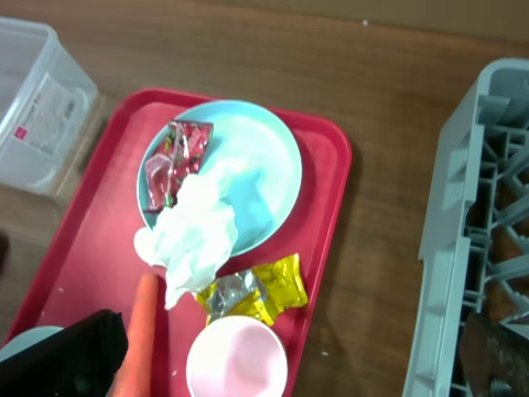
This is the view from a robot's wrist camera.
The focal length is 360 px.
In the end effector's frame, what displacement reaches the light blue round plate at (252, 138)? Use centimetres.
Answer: 4.5cm to the left, 3.8cm down and 33.2cm forward
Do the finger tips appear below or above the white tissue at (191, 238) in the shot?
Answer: below
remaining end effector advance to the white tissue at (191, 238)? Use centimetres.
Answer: approximately 22.0cm
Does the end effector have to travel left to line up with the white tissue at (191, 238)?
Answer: yes
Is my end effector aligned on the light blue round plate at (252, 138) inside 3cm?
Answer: no
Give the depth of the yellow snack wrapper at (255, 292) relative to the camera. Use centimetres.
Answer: approximately 31.5cm
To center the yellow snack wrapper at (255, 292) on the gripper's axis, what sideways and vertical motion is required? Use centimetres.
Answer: 3.1cm to the left and 13.6cm down
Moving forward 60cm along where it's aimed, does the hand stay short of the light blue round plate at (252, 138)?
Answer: no
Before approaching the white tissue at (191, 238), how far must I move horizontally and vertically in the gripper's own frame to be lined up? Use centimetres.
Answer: 9.5cm to the left and 10.5cm down
